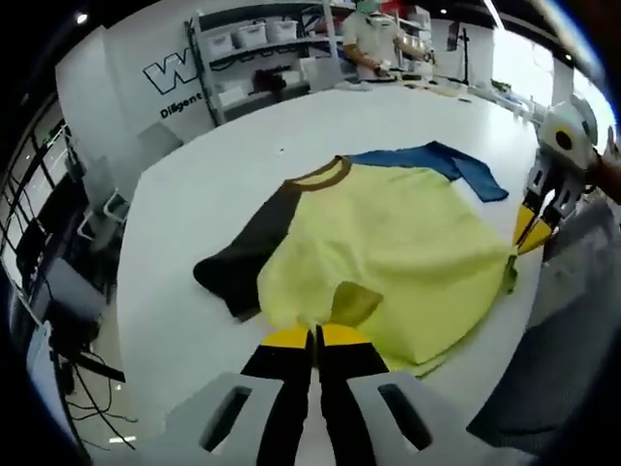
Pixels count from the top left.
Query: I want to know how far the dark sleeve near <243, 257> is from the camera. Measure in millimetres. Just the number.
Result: 243
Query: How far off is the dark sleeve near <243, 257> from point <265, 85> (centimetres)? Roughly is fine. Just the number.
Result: 229
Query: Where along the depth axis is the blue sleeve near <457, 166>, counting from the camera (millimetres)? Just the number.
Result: 338
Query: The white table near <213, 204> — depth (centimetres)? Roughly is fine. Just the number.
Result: 37
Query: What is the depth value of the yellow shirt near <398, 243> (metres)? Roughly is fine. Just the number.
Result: 0.24
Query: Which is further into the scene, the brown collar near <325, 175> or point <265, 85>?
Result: point <265, 85>
